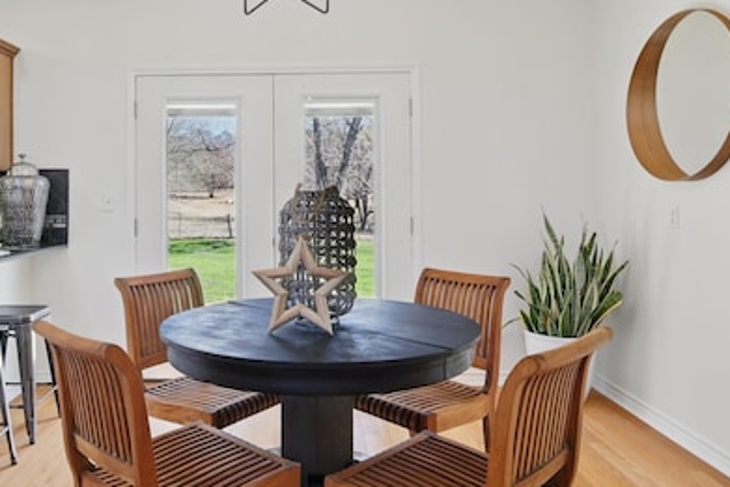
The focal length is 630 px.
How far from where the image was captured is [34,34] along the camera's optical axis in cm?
370

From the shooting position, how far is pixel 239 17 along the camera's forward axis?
3.82 m

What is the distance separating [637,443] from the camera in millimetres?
3295

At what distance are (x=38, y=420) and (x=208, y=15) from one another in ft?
8.48

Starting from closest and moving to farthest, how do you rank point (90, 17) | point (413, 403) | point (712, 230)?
point (413, 403) → point (712, 230) → point (90, 17)

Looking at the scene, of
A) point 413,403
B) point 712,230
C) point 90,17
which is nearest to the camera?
point 413,403

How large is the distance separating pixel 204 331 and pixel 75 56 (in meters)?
2.72

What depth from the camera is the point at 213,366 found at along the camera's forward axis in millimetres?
1660

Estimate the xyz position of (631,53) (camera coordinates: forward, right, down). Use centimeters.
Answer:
(362, 145, -106)

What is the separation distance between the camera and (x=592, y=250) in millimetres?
3726

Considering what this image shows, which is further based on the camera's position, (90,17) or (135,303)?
(90,17)

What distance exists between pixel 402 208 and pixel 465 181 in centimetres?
43

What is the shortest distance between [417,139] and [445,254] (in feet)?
2.46

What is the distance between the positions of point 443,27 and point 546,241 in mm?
1490

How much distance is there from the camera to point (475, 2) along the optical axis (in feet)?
13.1

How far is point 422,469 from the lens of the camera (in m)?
1.74

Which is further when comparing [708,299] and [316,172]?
[316,172]

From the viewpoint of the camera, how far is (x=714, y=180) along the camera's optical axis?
3003mm

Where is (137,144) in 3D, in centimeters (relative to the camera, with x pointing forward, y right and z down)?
(383, -146, -63)

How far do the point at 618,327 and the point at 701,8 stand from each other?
177 cm

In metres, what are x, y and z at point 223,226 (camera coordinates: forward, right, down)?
(3.93, -0.91, -0.11)

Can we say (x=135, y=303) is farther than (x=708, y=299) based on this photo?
No

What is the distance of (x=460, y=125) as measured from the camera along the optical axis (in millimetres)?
4033
